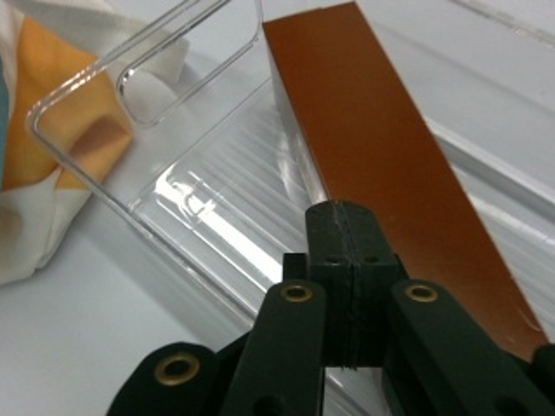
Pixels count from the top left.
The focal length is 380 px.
depth to the surface at (x=0, y=35) = 8 inches
depth to the surface at (x=233, y=155) = 8 inches
depth to the surface at (x=430, y=125) = 8 inches
depth to the surface at (x=384, y=70) = 6 inches
depth to the surface at (x=99, y=35) = 7 inches
